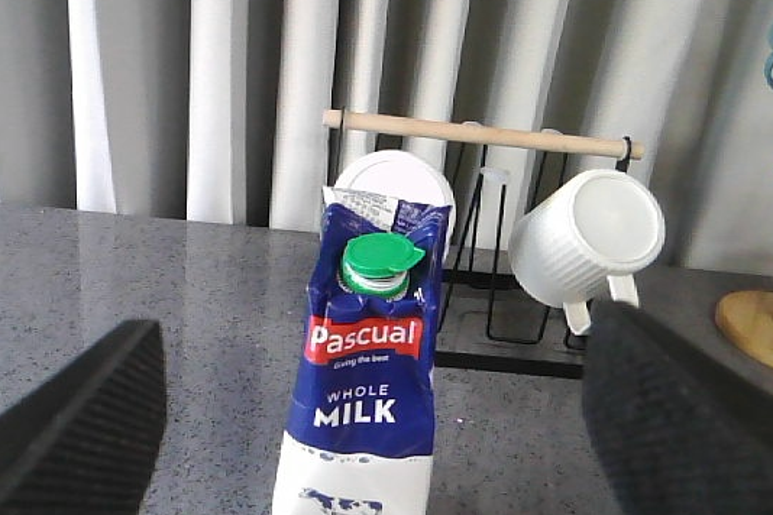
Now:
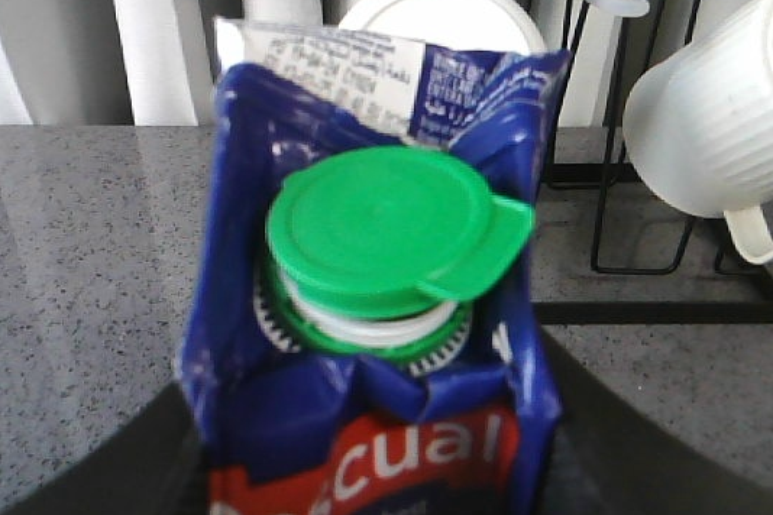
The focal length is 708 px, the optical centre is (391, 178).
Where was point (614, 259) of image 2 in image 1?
[504, 333]
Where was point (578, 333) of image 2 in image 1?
[473, 374]
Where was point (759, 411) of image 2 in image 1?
[573, 426]
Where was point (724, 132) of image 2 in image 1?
[551, 252]
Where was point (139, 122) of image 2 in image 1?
[191, 218]
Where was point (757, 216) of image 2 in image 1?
[583, 307]
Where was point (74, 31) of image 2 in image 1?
[158, 153]
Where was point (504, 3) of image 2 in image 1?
[433, 170]
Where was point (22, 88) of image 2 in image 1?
[117, 188]
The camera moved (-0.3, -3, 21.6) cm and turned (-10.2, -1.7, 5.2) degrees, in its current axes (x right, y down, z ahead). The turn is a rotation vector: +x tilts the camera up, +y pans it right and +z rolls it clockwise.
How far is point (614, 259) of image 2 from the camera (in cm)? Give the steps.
Same point in image 1: (504, 333)
Lens distortion: small
Without the rotation = (504, 333) rotated by (10.2, 1.7, -5.2) degrees = (531, 194)
Disparity in x = 531 - 614 = -83 px
Pixels from centre = 531 - 391 = 140 px
Depth = (focal length * move right - pixels from centre * move ahead) / disparity = (708 * (-0.3) - 140 * 21.6) / (-83) = (-212.4 - 3024) / (-83) = -3236.4 / (-83) = 39.0 cm
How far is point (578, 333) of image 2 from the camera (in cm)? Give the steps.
Same point in image 1: (473, 374)
Lens distortion: small
Without the rotation = (473, 374) rotated by (10.2, 1.7, -5.2) degrees = (503, 235)
Disparity in y = 235 - 333 = -98 px
Pixels from centre = 235 - 178 = 57 px
Depth = (focal length * move down - pixels from centre * move ahead) / disparity = (708 * (-3) - 57 * 21.6) / (-98) = (-2124 - 1231.2) / (-98) = -3355.2 / (-98) = 34.2 cm
